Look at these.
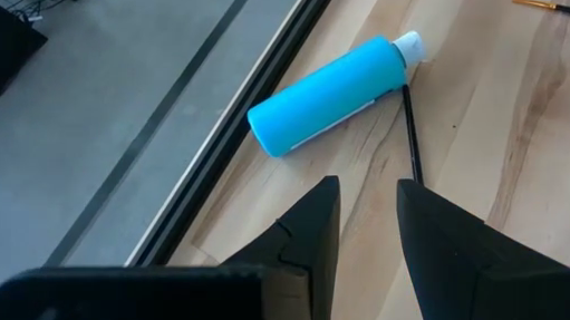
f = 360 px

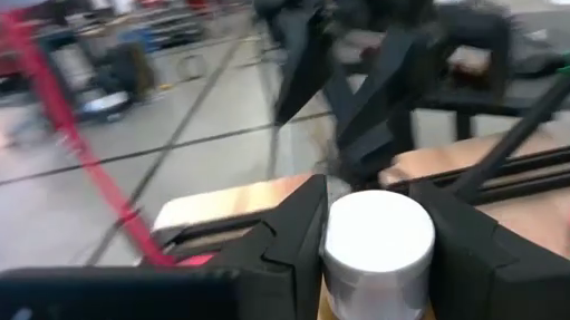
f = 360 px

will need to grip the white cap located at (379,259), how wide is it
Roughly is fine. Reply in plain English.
Somewhere near 1 inch.
